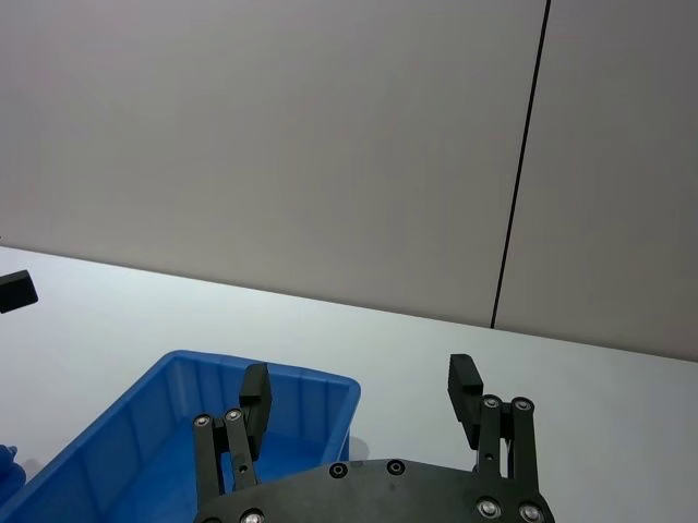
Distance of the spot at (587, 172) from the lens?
46.7 cm

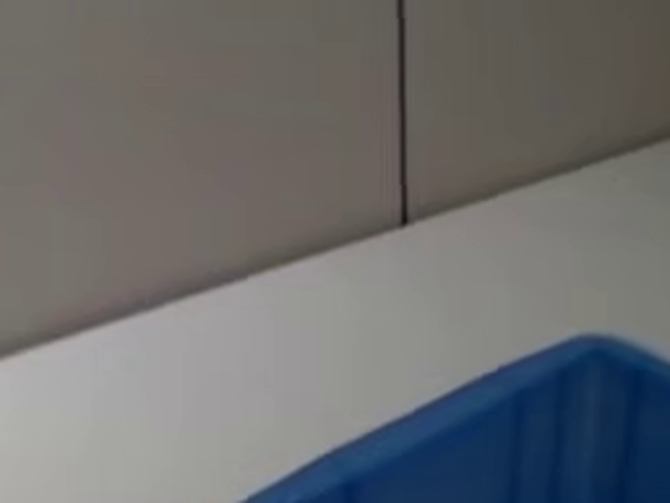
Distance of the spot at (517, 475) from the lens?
36.2 cm

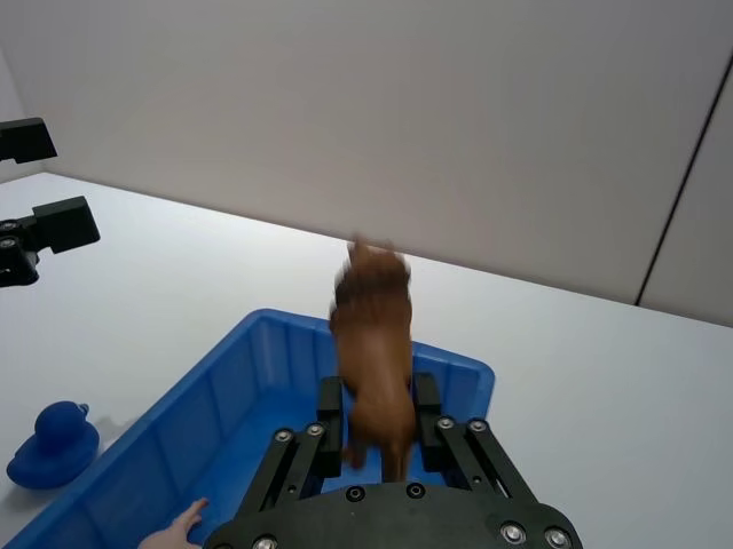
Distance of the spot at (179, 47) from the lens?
56.7 cm

